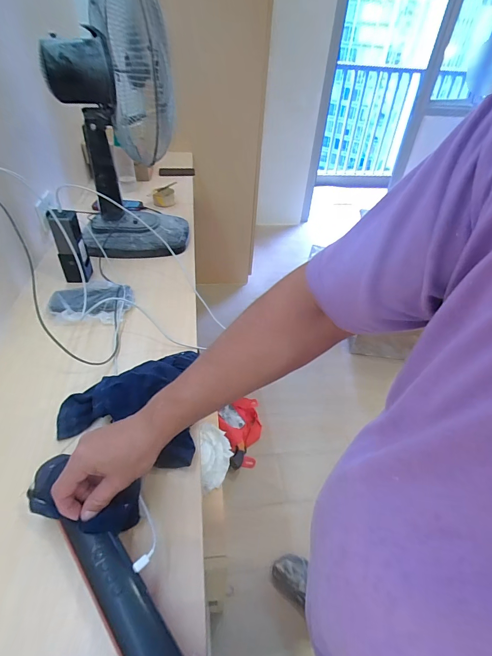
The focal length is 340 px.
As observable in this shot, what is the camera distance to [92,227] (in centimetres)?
94.4

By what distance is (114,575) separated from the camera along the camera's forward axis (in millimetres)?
369

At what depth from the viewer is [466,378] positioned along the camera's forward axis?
18.7 cm

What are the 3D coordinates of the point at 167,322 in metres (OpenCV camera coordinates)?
(-0.182, -0.012, 0.792)

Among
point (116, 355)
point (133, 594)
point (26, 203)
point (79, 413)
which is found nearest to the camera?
point (133, 594)

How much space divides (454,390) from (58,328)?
0.73 metres

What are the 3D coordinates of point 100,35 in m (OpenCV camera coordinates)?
(-0.297, -0.600, 0.698)

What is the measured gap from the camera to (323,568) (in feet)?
0.95

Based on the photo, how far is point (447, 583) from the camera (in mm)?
183

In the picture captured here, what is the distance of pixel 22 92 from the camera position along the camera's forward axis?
0.94 meters

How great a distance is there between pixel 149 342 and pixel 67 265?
0.31 metres

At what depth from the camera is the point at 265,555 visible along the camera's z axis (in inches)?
46.25

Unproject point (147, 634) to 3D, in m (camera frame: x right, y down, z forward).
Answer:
(-0.098, 0.305, 0.340)

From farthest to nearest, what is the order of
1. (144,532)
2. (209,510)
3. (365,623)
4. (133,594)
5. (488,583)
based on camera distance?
1. (209,510)
2. (144,532)
3. (133,594)
4. (365,623)
5. (488,583)

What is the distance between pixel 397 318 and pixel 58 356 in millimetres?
605

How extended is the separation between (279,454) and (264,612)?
51.6 cm

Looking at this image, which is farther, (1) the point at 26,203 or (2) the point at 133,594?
(1) the point at 26,203

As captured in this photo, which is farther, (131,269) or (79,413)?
(131,269)

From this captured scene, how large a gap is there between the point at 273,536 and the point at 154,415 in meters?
1.07

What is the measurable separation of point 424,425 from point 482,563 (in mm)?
75

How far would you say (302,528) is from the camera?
1.26 m

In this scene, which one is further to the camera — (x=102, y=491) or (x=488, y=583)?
(x=102, y=491)

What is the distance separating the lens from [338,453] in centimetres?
145.4
